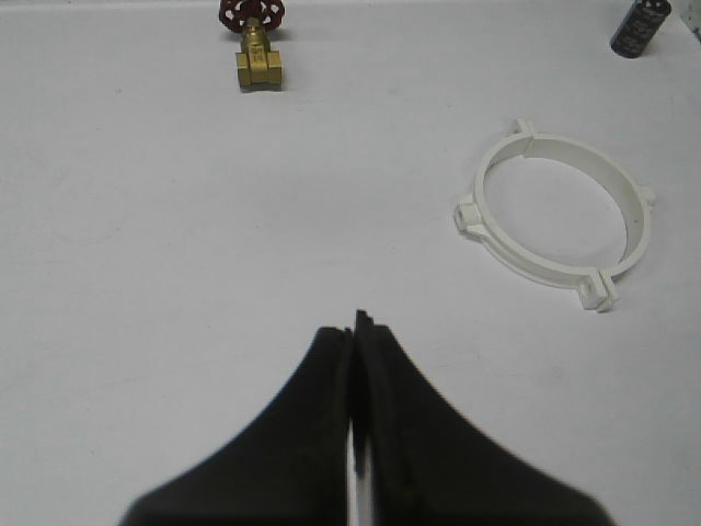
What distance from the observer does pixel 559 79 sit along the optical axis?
46.9cm

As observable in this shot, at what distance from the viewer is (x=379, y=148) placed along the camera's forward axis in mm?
412

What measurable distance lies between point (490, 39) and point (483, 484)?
48.6 centimetres

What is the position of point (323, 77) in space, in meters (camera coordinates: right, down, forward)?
(-0.023, -0.134, 0.446)

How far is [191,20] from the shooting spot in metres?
0.468

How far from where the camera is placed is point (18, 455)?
282 mm

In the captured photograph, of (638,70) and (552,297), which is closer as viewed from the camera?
(552,297)

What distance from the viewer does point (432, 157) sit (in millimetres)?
412

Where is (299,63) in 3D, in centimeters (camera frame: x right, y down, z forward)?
(-4.4, -14.7, 45.2)

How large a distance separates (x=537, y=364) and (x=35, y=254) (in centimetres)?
32.1

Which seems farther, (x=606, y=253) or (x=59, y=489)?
(x=606, y=253)

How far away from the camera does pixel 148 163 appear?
386 mm

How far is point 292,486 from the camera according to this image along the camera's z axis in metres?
0.061

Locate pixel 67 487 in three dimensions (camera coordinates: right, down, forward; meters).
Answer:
(-0.145, 0.127, 0.277)

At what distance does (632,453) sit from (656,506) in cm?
2.9

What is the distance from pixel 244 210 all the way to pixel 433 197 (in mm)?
135

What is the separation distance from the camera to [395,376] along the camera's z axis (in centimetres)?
9.5

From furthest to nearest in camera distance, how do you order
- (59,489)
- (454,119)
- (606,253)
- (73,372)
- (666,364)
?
(454,119) → (606,253) → (666,364) → (73,372) → (59,489)

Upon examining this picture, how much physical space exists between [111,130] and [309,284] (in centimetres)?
19.2

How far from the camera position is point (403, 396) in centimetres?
8.7

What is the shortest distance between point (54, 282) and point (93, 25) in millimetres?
240

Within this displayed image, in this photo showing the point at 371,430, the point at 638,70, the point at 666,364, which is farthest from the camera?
the point at 638,70

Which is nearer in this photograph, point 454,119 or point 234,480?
point 234,480
